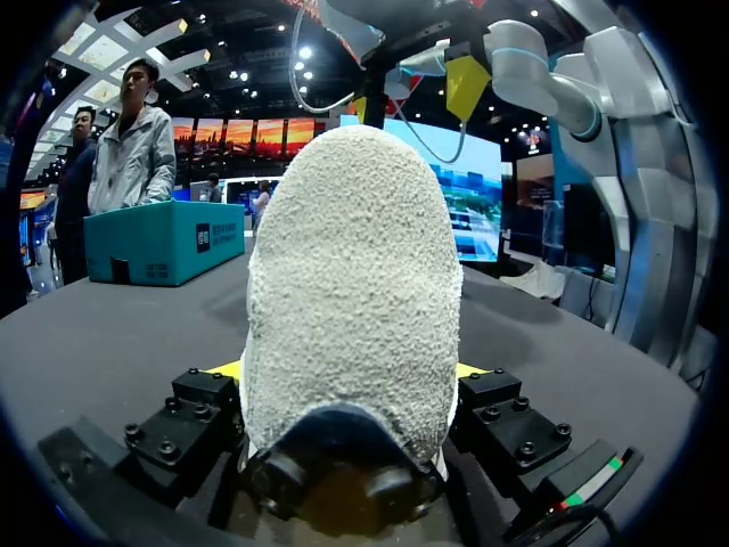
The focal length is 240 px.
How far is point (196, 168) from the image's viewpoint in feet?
14.352

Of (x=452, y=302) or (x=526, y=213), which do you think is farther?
(x=526, y=213)

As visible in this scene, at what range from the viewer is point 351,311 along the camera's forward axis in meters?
0.055

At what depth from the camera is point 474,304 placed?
309 mm

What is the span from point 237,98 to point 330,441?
6267 mm

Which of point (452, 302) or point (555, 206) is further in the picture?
point (555, 206)

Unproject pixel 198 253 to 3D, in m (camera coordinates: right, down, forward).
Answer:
(-0.296, -0.036, 0.382)

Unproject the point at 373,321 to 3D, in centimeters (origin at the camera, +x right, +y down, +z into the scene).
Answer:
(0.4, 1.1, 5.4)

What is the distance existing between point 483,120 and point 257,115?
17.139 ft

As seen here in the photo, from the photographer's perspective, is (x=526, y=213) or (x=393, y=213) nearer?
(x=393, y=213)

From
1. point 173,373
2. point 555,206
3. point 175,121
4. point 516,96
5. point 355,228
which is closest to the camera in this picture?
point 355,228

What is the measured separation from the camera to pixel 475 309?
28.9cm

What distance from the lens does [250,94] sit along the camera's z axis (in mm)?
3941

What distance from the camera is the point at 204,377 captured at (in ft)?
0.221

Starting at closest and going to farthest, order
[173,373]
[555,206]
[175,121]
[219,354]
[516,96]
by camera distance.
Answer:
[173,373] < [219,354] < [516,96] < [555,206] < [175,121]

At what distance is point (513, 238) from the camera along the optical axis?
4349mm

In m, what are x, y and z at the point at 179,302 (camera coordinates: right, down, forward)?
(-0.237, 0.039, 0.257)

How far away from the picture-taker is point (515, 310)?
0.928ft

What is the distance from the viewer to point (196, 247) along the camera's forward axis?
14.64 inches

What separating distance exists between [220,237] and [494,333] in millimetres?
539

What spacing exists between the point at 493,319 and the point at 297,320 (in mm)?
272

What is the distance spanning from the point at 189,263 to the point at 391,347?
42.2 cm

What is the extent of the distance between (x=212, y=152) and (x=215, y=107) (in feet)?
3.854
